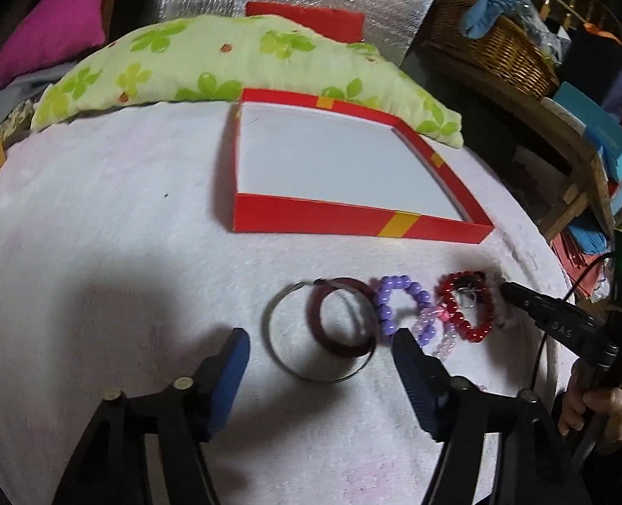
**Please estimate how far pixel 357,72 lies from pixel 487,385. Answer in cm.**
A straight line from pixel 357,72 to pixel 487,385 would be 47.6 centimetres long.

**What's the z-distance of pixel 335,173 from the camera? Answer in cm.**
From the lens, pixel 335,173 is about 24.7 centimetres away.

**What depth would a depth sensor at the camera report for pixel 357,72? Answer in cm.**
Seen from the camera, pixel 357,72 lies at a depth of 36.6 centimetres.

